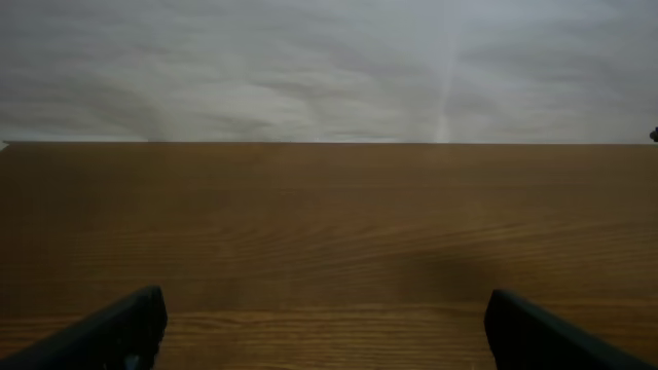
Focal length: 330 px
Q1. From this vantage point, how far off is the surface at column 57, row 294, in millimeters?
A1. Its depth is about 313 millimeters.

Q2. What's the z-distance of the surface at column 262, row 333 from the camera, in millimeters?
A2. Maybe 283 millimeters.

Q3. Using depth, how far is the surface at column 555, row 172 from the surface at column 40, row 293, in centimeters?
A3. Estimated: 72.0 centimeters.

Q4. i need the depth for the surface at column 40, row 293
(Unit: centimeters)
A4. It's about 31.4 centimeters away.

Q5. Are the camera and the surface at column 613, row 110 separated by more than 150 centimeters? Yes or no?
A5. no

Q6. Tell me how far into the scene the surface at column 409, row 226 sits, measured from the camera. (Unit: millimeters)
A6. That's 419 millimeters.

